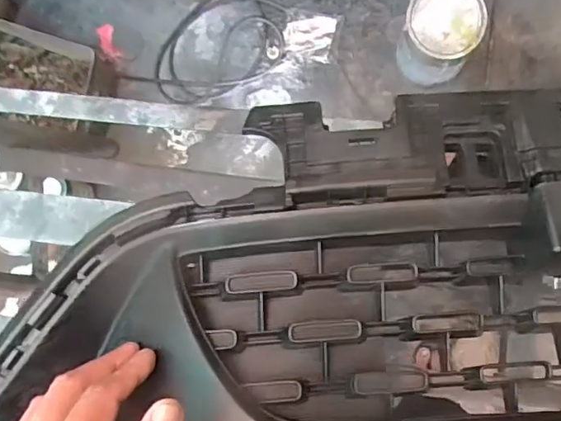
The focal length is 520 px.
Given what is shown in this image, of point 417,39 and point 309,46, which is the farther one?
point 309,46

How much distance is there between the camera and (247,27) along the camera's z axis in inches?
52.02

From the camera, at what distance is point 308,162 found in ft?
1.165

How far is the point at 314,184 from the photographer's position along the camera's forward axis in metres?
0.349

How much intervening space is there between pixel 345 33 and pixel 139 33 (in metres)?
0.510

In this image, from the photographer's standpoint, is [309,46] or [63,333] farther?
[309,46]

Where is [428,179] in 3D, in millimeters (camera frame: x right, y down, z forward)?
(100, -21, 345)

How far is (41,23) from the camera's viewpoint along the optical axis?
54.76 inches

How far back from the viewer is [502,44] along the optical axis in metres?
1.215

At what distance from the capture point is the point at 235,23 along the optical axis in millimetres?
1333

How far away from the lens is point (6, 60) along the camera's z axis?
140.3cm

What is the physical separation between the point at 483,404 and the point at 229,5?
122.1 cm

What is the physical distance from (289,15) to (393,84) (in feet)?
0.974

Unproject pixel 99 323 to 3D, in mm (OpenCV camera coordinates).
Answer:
(-121, 77, 358)

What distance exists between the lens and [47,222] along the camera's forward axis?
1.863 feet

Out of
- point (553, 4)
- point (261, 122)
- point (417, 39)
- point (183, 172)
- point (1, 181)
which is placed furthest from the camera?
point (1, 181)

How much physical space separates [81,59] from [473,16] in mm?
949

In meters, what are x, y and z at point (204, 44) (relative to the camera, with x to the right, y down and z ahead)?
(-0.181, -0.400, 1.343)

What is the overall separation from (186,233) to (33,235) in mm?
295

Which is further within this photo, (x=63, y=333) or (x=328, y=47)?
(x=328, y=47)

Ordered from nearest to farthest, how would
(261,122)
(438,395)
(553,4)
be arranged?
(438,395) → (261,122) → (553,4)

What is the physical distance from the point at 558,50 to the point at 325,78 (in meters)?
0.547

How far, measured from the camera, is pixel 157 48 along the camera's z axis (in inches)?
53.75
